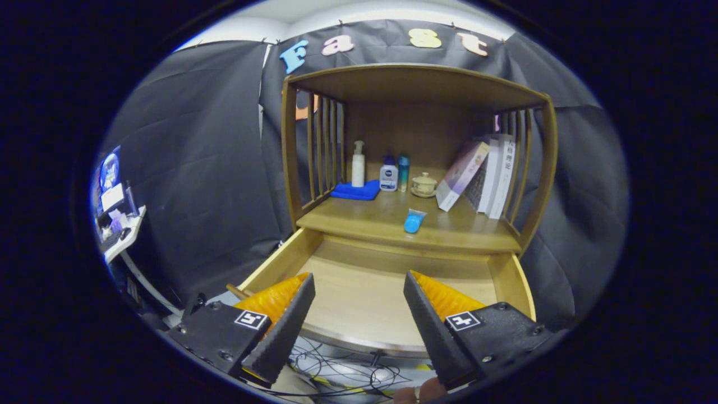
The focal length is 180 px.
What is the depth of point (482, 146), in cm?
38.1
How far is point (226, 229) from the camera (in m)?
0.878
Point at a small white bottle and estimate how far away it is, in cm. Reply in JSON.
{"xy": [357, 160], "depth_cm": 61.4}
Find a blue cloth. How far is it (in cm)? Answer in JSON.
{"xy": [365, 192], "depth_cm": 56.4}
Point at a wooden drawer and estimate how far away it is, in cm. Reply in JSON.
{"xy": [360, 320], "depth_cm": 29.3}
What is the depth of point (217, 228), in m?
0.828
